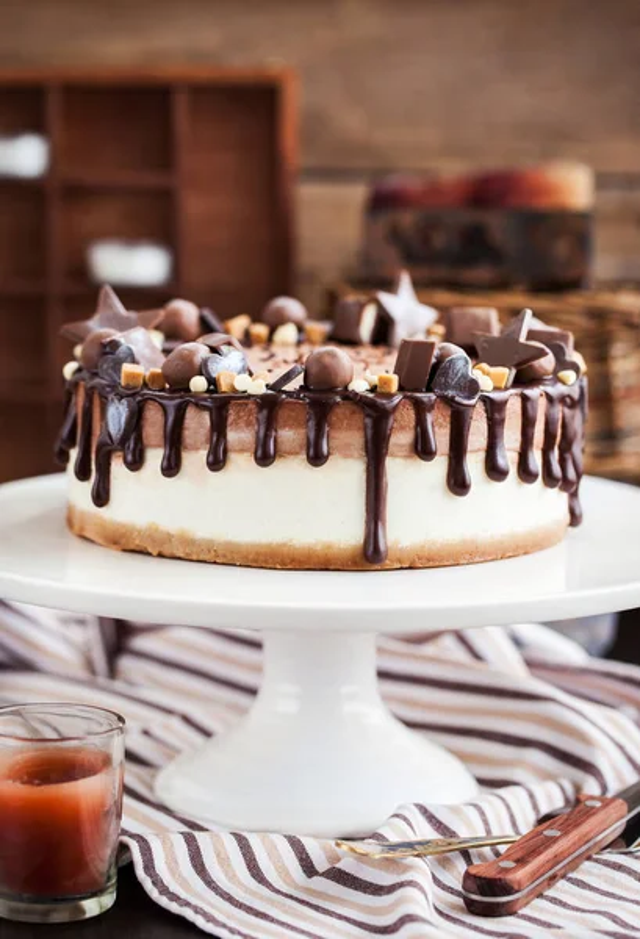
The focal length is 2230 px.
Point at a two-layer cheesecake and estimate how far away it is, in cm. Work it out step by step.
Position in the image: (321, 435)
Opposite edges: (63, 431), (579, 435)
Apparent size = √((579 - 63)² + (435 - 431)²) = 516 px
Real size ≈ 19.6 cm
Depth = focal length × real size / apparent size = 2230 × 19.6 / 516 = 84.7 cm
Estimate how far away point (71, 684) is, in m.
0.976
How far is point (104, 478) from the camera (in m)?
0.869
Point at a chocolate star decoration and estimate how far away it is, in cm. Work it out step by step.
Position in the image: (110, 318)
Opposite edges: (60, 330), (160, 309)
Apparent size = √((160 - 60)² + (330 - 309)²) = 102 px
Real size ≈ 4.4 cm
Depth = focal length × real size / apparent size = 2230 × 4.4 / 102 = 96.2 cm
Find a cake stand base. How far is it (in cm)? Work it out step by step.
Position in the image: (313, 748)
Opposite edges: (160, 773), (451, 755)
Apparent size = √((451 - 160)² + (773 - 755)²) = 292 px
Real size ≈ 11.6 cm
Depth = focal length × real size / apparent size = 2230 × 11.6 / 292 = 88.6 cm
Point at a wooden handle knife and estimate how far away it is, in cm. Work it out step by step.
Position in the image: (543, 856)
Opposite edges: (467, 906), (626, 802)
Apparent size = √((626 - 467)² + (906 - 802)²) = 190 px
Real size ≈ 6.6 cm
Depth = focal length × real size / apparent size = 2230 × 6.6 / 190 = 77.5 cm
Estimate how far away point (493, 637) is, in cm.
102.2
